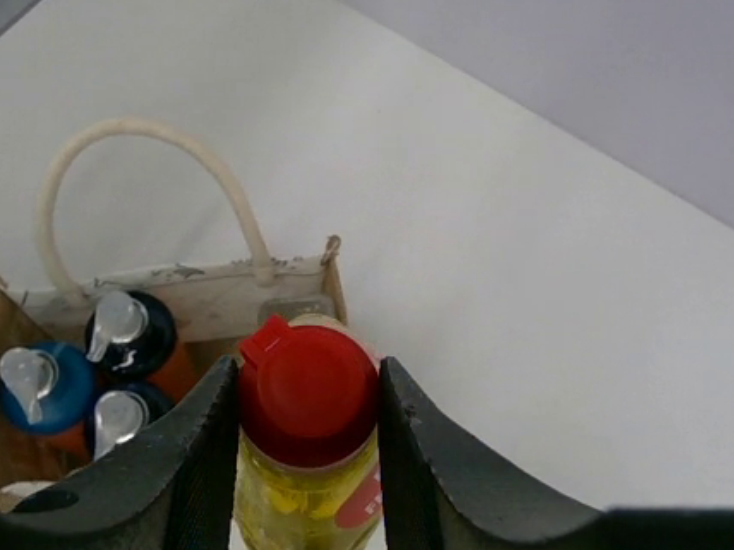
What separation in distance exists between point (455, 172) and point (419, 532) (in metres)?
0.565

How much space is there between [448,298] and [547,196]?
0.478ft

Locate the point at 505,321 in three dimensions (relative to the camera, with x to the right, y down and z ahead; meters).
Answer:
(0.117, 0.040, 0.584)

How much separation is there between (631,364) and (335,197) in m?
0.294

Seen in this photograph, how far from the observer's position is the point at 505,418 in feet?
1.809

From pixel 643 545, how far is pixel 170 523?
5.6 cm

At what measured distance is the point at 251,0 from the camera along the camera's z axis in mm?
679

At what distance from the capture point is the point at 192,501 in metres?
0.088

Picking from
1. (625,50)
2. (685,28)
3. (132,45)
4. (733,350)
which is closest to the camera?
(685,28)

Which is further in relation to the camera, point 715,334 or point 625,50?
point 715,334

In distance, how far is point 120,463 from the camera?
8.6 cm

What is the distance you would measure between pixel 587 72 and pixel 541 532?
1.944ft

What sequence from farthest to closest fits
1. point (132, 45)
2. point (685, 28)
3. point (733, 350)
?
1. point (132, 45)
2. point (733, 350)
3. point (685, 28)

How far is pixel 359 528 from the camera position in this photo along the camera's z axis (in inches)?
6.29

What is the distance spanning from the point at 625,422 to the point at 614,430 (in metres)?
0.012

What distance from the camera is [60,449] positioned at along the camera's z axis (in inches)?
16.11

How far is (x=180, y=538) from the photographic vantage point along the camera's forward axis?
0.081 m

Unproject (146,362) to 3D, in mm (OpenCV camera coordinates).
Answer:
(-132, 52, 394)

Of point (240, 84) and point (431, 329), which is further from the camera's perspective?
point (240, 84)

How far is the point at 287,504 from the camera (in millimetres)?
145

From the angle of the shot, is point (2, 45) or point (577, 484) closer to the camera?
point (577, 484)

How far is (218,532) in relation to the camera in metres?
0.109

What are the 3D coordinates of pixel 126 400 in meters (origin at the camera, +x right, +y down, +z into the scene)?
(-0.128, 0.067, 0.350)
